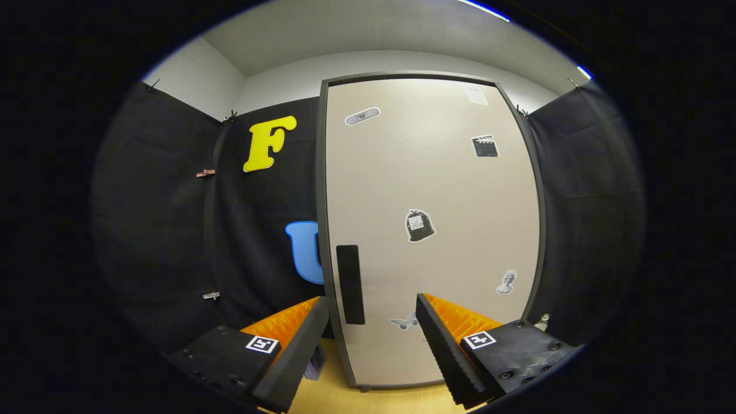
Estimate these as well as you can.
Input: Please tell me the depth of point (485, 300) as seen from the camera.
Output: 0.230 metres
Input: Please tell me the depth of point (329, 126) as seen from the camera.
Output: 0.298 metres
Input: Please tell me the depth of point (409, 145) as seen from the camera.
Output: 0.269 metres
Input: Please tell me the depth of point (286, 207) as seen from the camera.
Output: 0.739 metres
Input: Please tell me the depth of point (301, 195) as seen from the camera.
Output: 0.736 metres
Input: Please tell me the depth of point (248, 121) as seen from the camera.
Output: 0.743 metres
